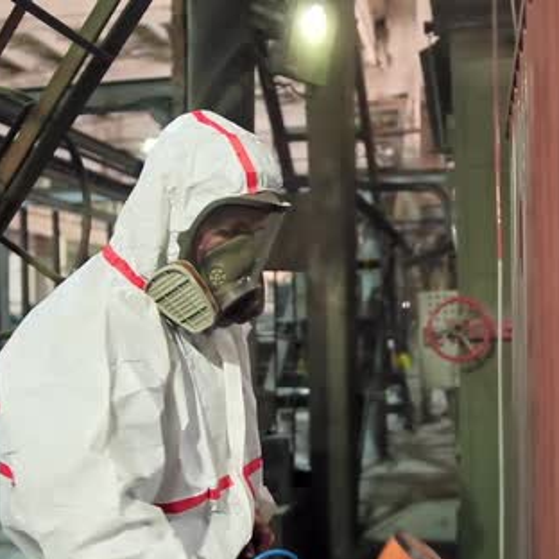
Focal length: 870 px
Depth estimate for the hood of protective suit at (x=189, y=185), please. 1617 millimeters
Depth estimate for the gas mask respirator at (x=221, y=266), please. 1648 millimeters
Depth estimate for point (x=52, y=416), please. 1398 millimeters
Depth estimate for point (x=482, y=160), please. 2907 millimeters
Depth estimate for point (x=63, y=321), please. 1485 millimeters
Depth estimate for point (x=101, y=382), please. 1428 millimeters
